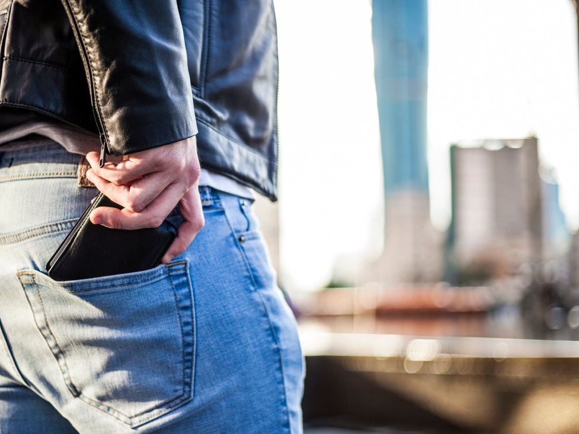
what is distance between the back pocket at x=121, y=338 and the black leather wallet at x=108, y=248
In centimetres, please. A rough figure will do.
7 centimetres
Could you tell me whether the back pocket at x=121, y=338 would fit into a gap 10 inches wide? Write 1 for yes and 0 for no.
1
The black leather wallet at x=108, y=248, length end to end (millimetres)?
103 millimetres
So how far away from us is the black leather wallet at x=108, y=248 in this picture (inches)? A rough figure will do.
32 inches
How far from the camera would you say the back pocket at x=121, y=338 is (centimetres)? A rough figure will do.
83 centimetres
